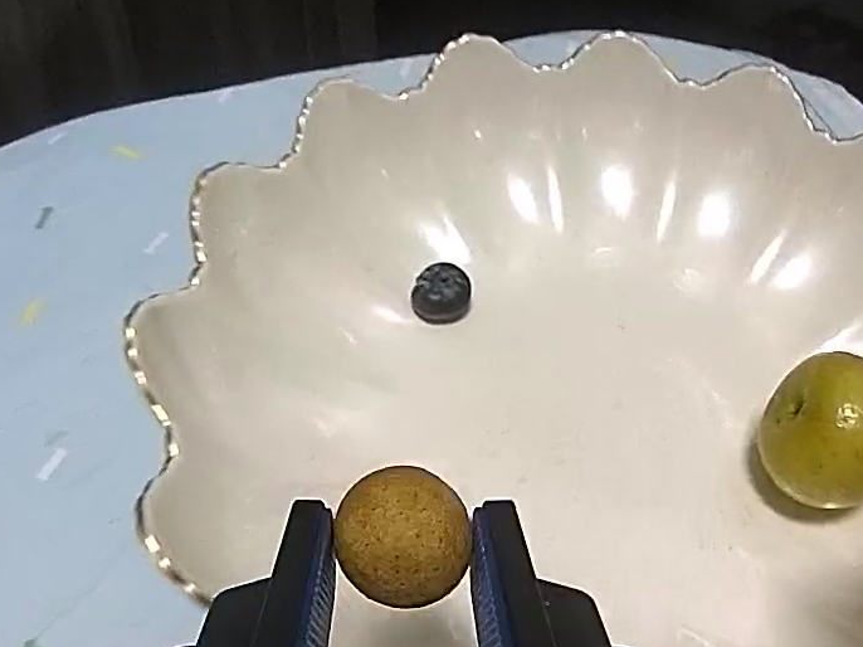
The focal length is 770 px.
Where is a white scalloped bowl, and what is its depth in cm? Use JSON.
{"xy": [658, 241], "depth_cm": 29.4}
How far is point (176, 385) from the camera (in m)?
0.205
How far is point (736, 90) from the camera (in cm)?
28.0
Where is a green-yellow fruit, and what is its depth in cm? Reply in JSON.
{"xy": [833, 428], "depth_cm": 19.4}
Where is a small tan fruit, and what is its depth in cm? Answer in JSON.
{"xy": [399, 525], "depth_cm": 11.5}
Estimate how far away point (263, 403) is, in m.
0.233
